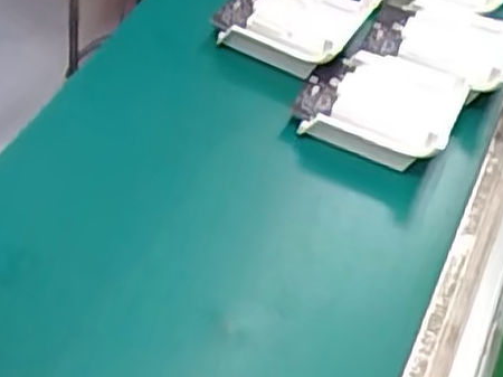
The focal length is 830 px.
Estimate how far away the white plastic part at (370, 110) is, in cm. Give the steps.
Edges: (307, 81), (450, 135)
Physical size: about 11.2 cm
Size in the image = sqrt((450 - 307)^2 + (135 - 81)^2) = 153 px
Distance = focal length * physical size / size in the image = 830 * 11.2 / 153 = 60.8 cm
